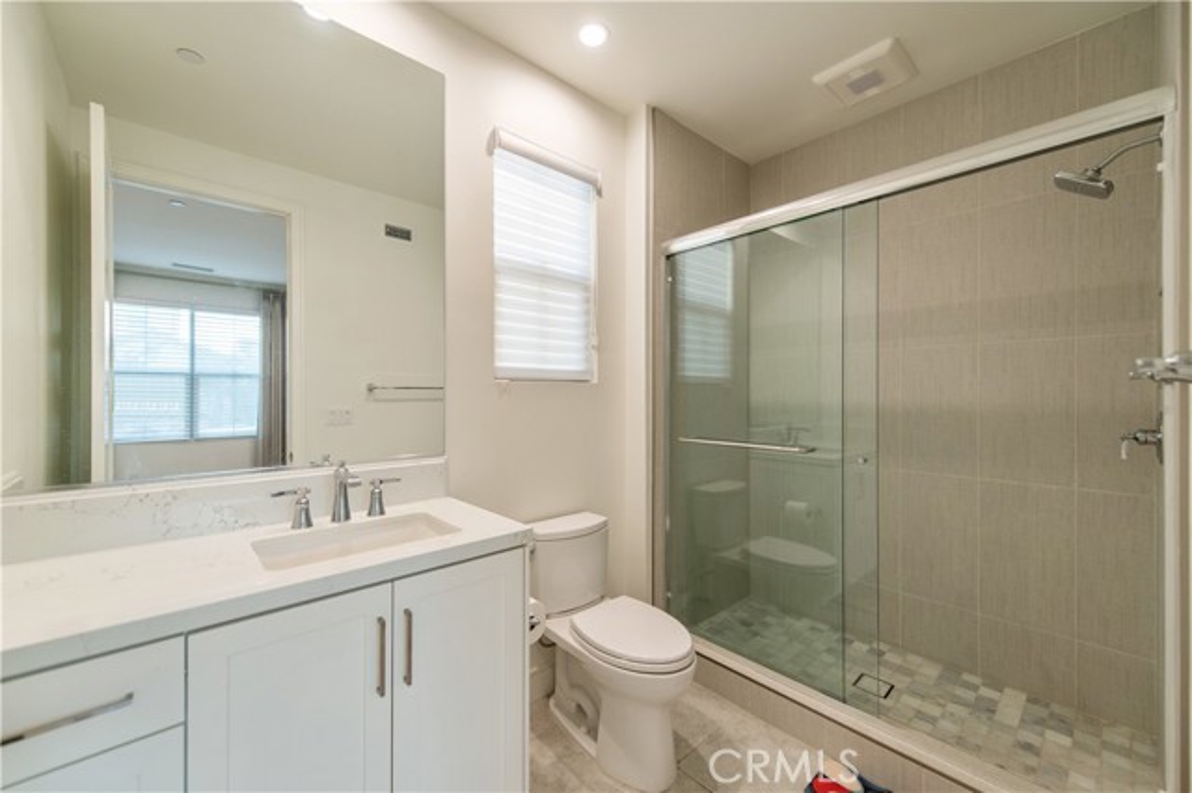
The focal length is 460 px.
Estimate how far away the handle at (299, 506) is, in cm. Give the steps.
Edges: (270, 497), (309, 497)
Real span ≈ 10.9 cm
Apparent span = 309 - 270 = 39 px
Distance = focal length · real span / apparent span = 460 · 10.9 / 39 = 128.6 cm
